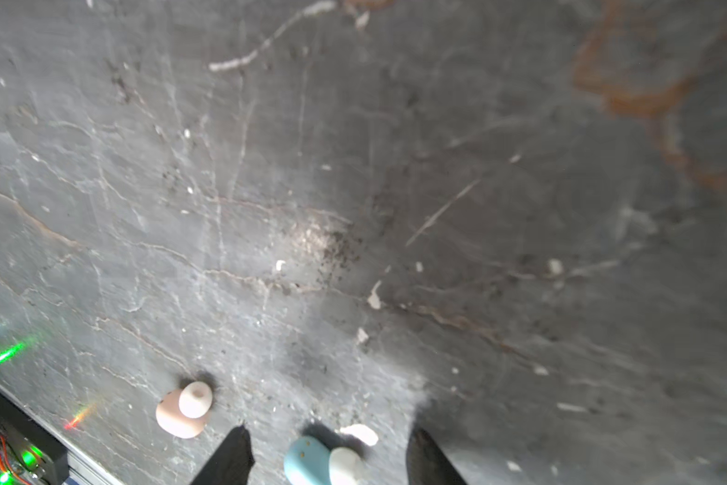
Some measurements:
Prompt: If the peach earbud @ [181, 412] shifted slightly left in the frame, would the horizontal distance between the peach earbud @ [181, 412] and the loose blue earbud @ [308, 468] shrink?
Response: No

Prompt: Suppose the loose blue earbud @ [308, 468] stays put and the peach earbud @ [181, 412] gets nudged away from it. Seen from the camera, does the peach earbud @ [181, 412] slide left or right?
Response: Left

